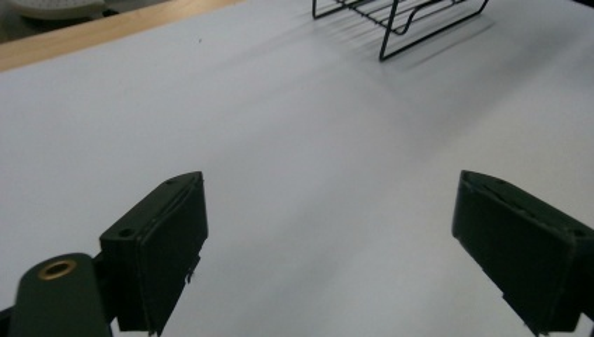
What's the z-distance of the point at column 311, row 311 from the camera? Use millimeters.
about 157mm
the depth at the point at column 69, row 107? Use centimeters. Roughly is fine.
about 24cm
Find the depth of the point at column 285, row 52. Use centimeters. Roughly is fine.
about 30cm
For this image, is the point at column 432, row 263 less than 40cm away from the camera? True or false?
true
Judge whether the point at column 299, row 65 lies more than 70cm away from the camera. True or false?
false
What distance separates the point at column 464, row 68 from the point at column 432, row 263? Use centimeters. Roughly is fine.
about 22cm
